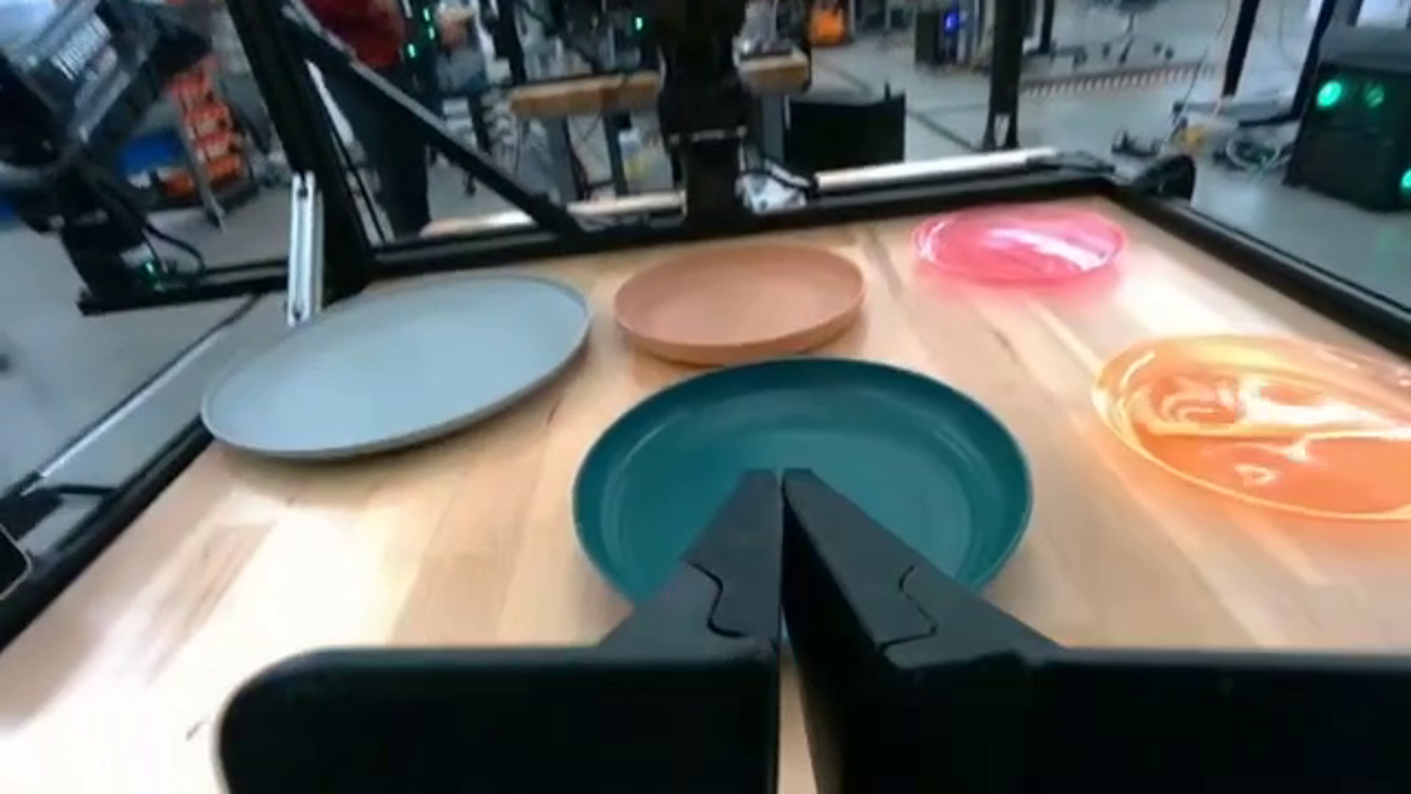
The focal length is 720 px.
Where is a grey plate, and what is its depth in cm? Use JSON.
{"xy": [419, 356], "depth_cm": 52.7}
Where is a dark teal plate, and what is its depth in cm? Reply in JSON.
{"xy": [854, 420], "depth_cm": 38.4}
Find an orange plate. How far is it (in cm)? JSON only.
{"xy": [733, 305], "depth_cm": 55.0}
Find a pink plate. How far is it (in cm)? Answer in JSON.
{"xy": [1017, 243], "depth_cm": 58.9}
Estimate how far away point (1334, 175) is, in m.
2.675
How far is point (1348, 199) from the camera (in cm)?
263.7
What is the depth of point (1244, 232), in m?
0.512
